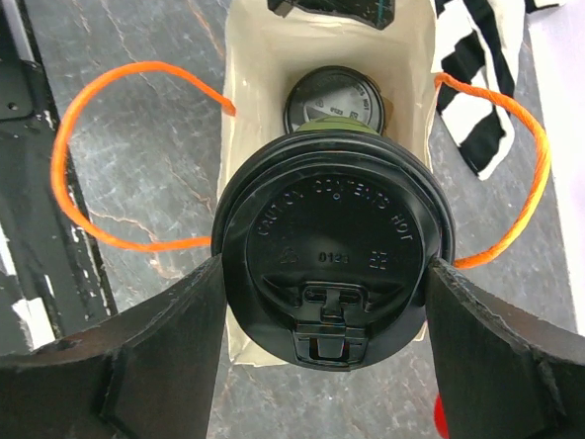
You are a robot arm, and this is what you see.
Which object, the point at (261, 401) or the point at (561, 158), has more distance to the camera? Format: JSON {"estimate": "point at (561, 158)"}
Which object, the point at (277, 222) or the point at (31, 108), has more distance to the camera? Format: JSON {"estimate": "point at (31, 108)"}
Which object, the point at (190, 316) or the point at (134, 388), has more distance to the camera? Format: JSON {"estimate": "point at (190, 316)"}
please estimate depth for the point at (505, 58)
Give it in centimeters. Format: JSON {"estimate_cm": 62.5}
